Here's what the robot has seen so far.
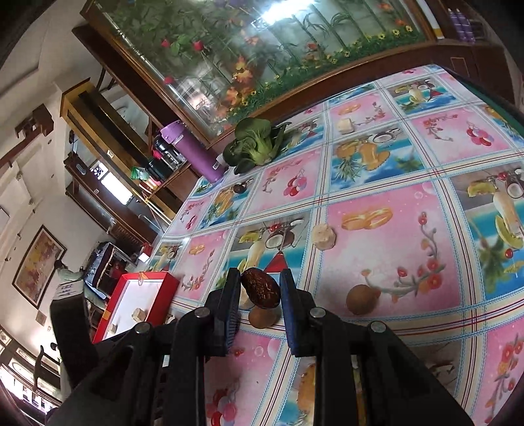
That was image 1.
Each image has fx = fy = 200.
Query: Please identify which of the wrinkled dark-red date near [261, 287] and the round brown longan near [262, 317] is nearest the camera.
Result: The wrinkled dark-red date
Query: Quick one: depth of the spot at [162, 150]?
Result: 171.5 cm
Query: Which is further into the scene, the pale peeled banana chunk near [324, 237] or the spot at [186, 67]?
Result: The spot at [186, 67]
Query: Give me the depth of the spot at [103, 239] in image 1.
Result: 368.2 cm
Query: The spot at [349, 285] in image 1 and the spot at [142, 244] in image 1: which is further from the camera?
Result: The spot at [142, 244] in image 1
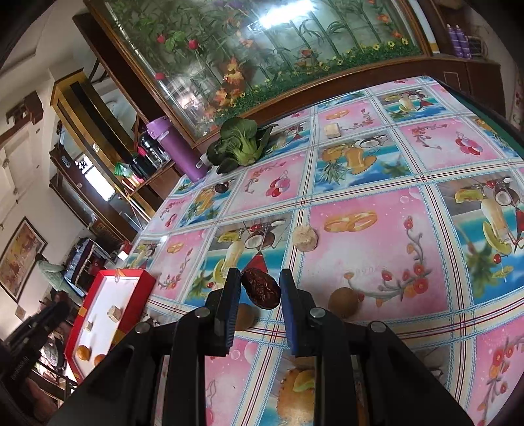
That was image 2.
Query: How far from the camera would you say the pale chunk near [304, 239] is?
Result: 17.9 cm
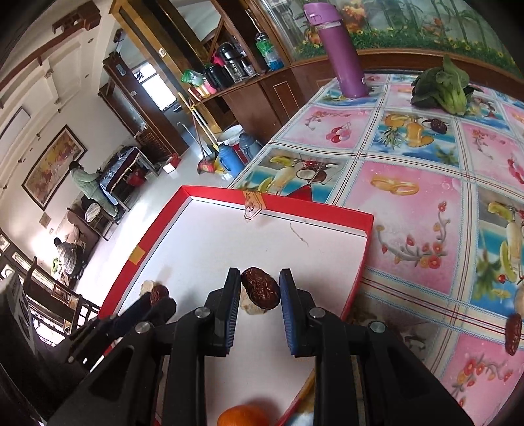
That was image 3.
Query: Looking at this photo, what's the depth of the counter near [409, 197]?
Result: 15.6 cm
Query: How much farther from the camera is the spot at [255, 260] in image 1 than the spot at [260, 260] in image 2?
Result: 3.4 cm
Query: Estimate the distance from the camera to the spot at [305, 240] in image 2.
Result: 17.8 cm
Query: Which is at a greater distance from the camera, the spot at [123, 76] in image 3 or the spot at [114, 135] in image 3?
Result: The spot at [114, 135] in image 3
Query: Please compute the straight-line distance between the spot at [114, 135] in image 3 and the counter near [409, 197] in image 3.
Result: 502.5 cm
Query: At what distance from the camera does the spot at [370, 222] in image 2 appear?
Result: 16.6 cm
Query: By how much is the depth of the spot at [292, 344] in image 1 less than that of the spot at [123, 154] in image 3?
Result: 290.8 cm
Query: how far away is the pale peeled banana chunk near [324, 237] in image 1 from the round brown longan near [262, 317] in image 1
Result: 9.2 cm
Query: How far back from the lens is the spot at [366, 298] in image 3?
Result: 12.8 cm
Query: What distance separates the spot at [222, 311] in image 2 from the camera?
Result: 7.4 cm
